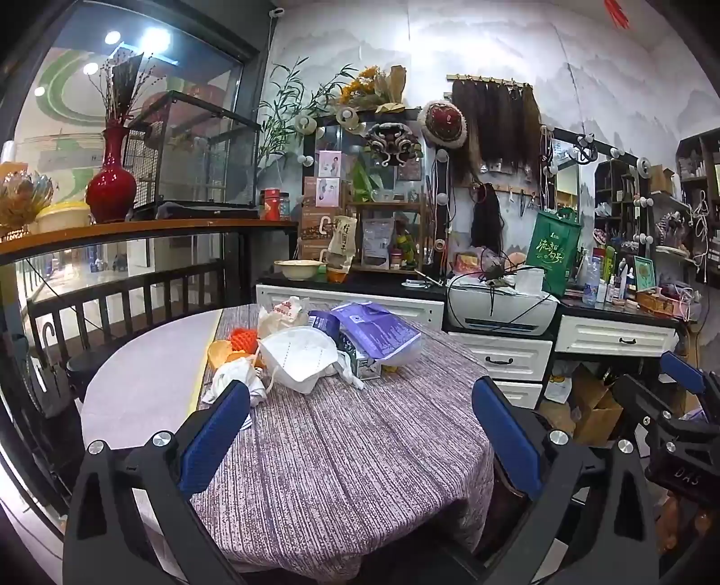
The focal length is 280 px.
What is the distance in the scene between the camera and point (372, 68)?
105.3 centimetres

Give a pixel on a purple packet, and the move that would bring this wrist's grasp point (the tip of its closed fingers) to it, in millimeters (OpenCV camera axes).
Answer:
(378, 330), offset (29, 12, 325)

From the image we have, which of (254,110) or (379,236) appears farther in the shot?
(254,110)

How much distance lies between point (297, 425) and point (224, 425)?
258mm

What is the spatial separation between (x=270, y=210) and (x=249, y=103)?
0.897m

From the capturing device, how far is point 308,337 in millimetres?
401

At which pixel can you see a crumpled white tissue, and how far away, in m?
(234, 371), 0.322 m

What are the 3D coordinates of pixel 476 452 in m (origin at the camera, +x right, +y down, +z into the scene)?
(0.134, 0.175, 0.267)

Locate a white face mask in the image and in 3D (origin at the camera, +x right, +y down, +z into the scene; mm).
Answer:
(299, 357), at (-84, 74, 362)

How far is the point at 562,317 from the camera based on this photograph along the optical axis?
33.11 inches

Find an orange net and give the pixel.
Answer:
(243, 339)

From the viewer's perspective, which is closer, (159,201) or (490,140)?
(159,201)

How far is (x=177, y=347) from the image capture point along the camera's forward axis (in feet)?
1.634

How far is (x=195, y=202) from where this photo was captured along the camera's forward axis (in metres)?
0.874

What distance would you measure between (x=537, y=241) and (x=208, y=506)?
4.055ft

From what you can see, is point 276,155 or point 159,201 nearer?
point 159,201

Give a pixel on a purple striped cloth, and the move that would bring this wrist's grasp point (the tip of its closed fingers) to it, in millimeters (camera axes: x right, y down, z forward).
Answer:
[341,450], offset (-21, 131, 148)

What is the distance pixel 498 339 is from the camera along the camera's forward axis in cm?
92.5

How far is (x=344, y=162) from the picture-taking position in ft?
4.167

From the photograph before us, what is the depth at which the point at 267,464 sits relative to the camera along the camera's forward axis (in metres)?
0.245

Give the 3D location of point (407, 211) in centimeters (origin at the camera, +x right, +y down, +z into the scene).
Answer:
(20.8, -40.1, 116.7)

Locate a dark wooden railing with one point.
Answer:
[126, 293]

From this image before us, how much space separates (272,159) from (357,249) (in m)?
0.829
